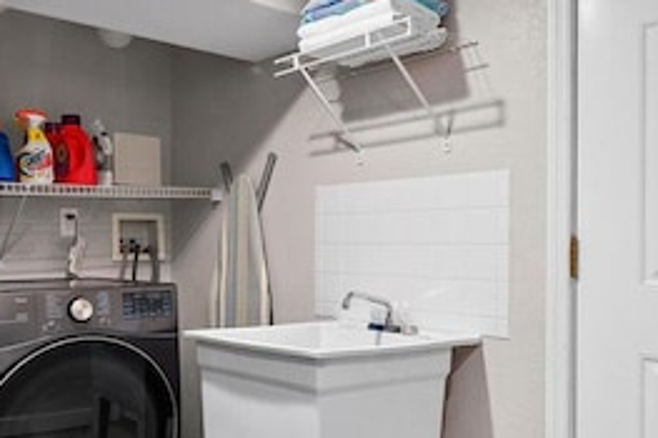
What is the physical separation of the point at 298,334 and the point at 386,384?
0.60m

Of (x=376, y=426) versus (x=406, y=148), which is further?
(x=406, y=148)

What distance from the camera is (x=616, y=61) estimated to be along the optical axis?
183 centimetres

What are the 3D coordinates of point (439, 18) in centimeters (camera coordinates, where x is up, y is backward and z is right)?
(58, -213, 32)

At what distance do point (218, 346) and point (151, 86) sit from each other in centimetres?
167

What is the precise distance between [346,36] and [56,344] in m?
1.21

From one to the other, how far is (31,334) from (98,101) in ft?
4.49

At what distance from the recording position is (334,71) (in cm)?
251

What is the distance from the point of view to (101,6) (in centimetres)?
224

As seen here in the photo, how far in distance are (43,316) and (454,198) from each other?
4.06 feet

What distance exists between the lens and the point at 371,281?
2389 millimetres

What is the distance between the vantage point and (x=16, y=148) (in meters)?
2.69

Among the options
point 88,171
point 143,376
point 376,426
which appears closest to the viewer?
point 376,426

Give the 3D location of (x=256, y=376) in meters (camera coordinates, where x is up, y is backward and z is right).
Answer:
(-0.42, -1.86, -0.19)

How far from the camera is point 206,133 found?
3.13 meters

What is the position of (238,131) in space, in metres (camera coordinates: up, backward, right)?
(0.36, -2.97, -0.37)

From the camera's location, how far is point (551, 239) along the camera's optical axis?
6.30 feet

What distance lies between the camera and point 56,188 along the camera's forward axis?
2.50 m

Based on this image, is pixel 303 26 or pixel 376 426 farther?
pixel 303 26

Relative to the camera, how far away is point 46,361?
201cm

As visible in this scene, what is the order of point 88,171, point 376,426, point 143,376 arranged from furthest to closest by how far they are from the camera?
point 88,171 → point 143,376 → point 376,426

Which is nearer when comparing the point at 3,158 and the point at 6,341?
the point at 6,341

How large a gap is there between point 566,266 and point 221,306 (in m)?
1.50
